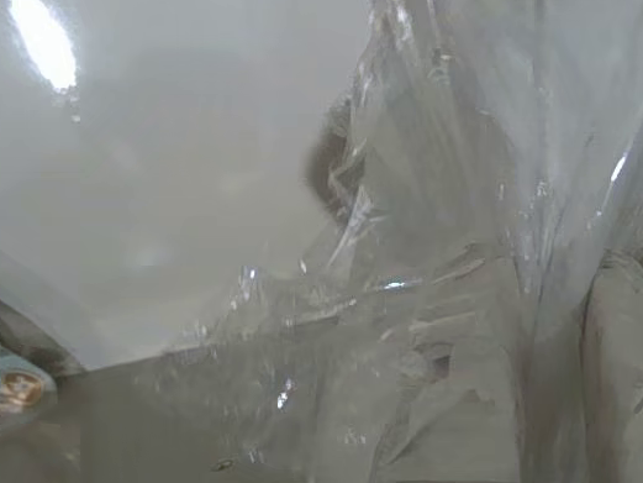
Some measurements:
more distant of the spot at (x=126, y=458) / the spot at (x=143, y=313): the spot at (x=143, y=313)
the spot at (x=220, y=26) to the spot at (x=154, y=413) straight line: 17.2 cm
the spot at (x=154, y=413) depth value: 37.4 cm
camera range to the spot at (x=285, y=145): 36.8 cm
